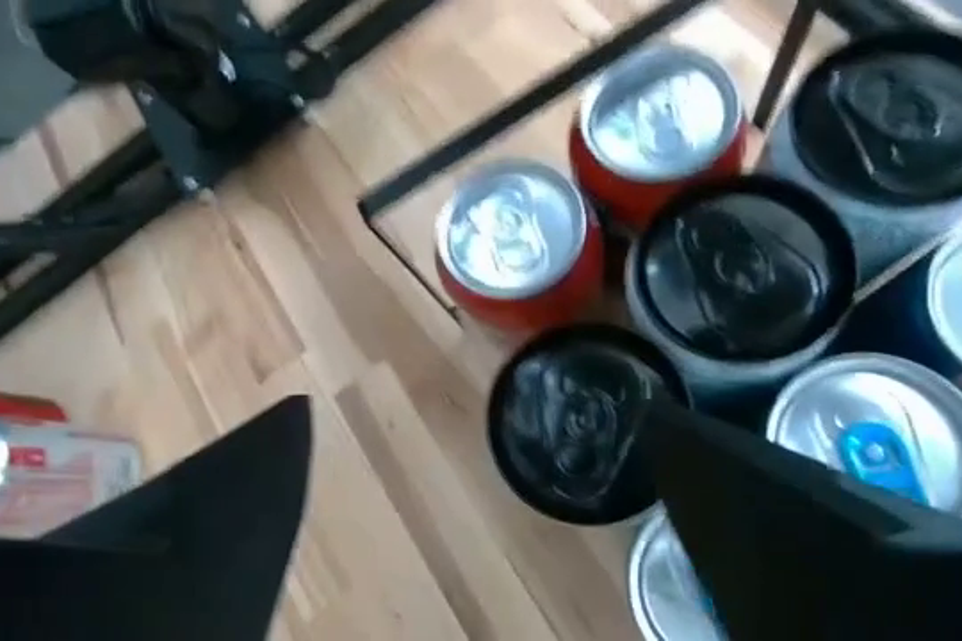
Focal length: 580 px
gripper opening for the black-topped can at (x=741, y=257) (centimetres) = 5.5
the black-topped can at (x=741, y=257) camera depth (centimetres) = 15.5
